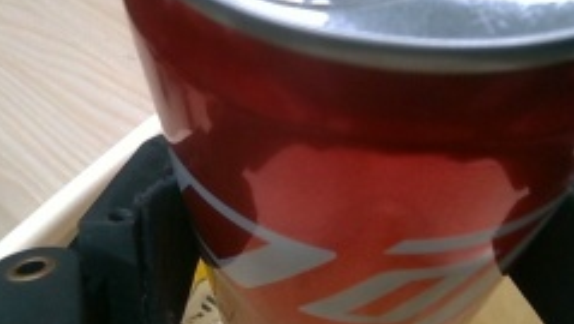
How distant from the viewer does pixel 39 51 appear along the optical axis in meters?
0.420

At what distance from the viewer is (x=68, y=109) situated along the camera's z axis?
0.383 m

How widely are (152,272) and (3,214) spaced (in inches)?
11.97

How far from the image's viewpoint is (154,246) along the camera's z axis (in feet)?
0.251

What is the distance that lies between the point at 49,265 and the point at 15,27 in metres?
0.441

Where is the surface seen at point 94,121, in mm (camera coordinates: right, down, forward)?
(-137, -30, 375)

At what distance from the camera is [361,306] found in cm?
7.3

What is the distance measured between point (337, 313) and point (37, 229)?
11.2 centimetres

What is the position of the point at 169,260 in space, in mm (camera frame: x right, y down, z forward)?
(-18, 15, 82)

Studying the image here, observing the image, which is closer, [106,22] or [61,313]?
[61,313]

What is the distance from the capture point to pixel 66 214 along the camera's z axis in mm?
159

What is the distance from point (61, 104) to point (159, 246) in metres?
0.345

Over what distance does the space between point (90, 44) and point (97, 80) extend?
0.043 meters

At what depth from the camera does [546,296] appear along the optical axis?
0.278 ft

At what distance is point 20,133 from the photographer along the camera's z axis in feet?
1.222

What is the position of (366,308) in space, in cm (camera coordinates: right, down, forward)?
(1.1, 2.0, 7.4)

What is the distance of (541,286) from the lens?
0.086 metres

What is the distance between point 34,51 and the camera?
422mm
